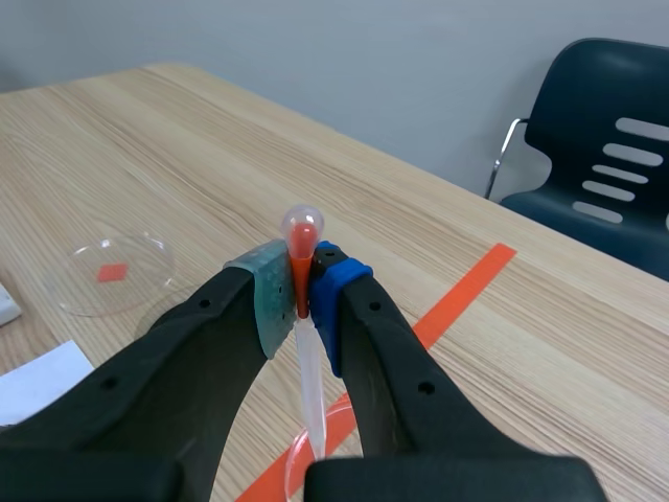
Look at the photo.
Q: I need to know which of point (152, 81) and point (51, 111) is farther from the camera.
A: I think point (152, 81).
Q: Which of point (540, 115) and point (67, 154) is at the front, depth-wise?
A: Point (67, 154) is in front.
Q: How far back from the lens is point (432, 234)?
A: Approximately 408 mm.
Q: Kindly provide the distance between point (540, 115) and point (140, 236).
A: I get 778 mm.
